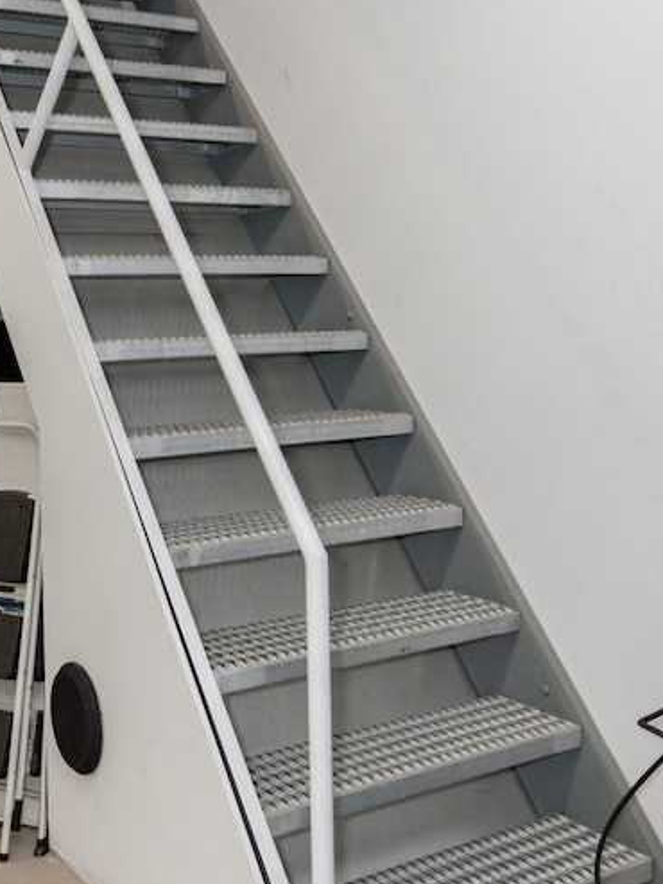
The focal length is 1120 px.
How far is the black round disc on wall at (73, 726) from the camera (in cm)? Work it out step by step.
Edge pixels: (70, 662), (83, 777)
Actual span ≈ 30.9 cm
Span in pixels = sqrt((83 - 70)^2 + (777 - 662)^2) = 116 px
Distance from the camera = focal length * actual span / span in pixels = 1120 * 30.9 / 116 = 298.3 cm
